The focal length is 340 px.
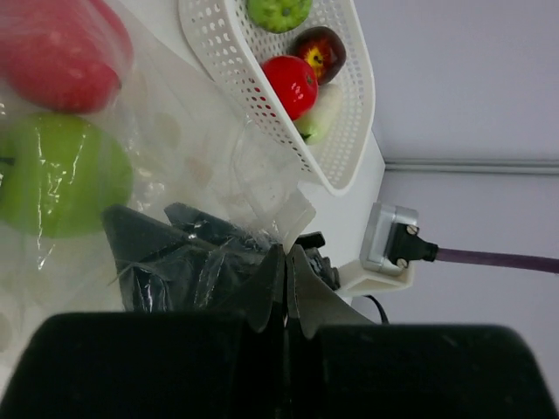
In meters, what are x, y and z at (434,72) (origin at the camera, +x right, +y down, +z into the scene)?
(0.288, -0.264, 0.646)

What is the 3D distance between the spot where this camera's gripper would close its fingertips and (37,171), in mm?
166

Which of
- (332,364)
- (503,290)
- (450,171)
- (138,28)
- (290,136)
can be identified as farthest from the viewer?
(450,171)

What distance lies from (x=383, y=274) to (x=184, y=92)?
0.863ft

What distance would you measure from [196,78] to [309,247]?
0.22 metres

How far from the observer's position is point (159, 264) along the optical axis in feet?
0.57

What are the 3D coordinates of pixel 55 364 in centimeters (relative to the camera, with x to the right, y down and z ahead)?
(-2.1, 1.4, 3.1)

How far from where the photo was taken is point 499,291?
2.354 ft

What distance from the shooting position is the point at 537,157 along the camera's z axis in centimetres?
76.9

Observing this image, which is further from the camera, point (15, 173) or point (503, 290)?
point (503, 290)

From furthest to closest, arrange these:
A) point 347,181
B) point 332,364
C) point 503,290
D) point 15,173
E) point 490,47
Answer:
point 503,290 → point 490,47 → point 347,181 → point 15,173 → point 332,364

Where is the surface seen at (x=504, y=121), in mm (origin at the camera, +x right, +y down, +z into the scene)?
(459, -184, 702)

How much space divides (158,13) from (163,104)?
8.2cm

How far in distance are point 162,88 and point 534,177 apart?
0.84 metres

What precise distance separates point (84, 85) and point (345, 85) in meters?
0.43

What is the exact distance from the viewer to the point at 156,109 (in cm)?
31.1

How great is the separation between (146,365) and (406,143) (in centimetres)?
91.9

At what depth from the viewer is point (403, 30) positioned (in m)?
0.58

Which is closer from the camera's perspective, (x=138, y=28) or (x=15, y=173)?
(x=15, y=173)

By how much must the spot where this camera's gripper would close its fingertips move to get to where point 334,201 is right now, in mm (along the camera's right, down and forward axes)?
(98, -36, 523)

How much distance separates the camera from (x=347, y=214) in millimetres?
736

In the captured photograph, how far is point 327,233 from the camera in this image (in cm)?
66.0

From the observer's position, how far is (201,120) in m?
0.36

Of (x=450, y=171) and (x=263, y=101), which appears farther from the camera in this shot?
(x=450, y=171)

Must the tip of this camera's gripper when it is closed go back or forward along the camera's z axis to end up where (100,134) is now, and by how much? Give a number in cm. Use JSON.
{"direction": "forward", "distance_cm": 8.4}

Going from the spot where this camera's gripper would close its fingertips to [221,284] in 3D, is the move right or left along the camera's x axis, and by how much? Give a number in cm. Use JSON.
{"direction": "left", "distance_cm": 3.1}

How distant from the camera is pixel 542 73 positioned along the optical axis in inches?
22.82
